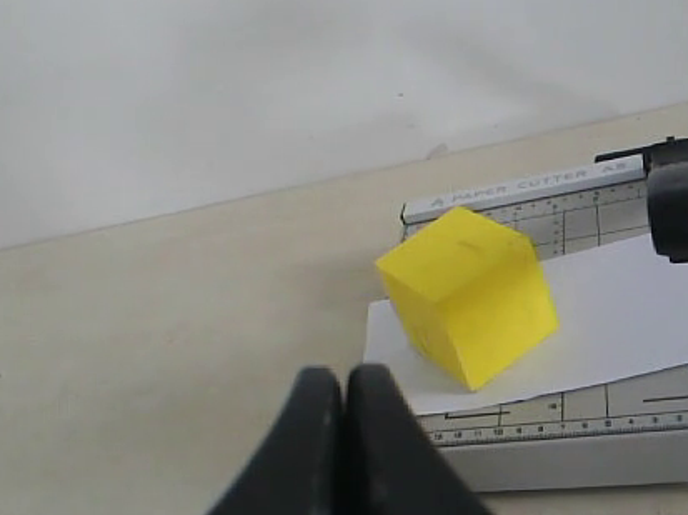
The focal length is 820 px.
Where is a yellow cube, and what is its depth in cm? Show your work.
Position in the image: (467, 285)
Endpoints: (427, 227), (515, 357)
Span in pixels = sqrt((515 - 427)^2 + (357 - 227)^2) = 157 px
Physical span: about 8.1 cm
Distance = focal length * physical span / span in pixels = 820 * 8.1 / 157 = 42.3 cm
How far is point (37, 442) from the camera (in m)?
0.602
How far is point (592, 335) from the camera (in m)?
0.415
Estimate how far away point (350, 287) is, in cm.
61.1
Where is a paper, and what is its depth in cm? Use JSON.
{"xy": [640, 314], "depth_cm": 41.4}
